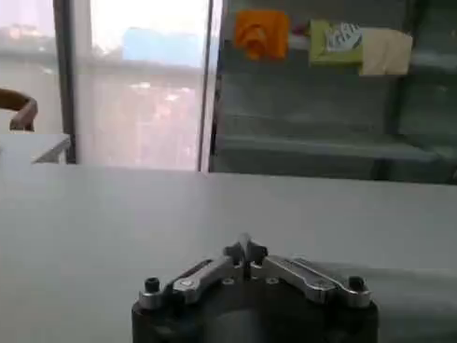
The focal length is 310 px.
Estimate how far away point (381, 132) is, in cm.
148.3
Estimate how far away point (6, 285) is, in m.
0.26
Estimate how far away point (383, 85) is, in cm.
149.2
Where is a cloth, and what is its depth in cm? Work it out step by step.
Location: (260, 25)
Edge pixels: (234, 35), (287, 35)
Size in pixels = 287 - 234 = 53 px
Actual size ~ 17.6 cm
Depth = focal length * actual size / size in pixels = 310 * 17.6 / 53 = 102.9 cm
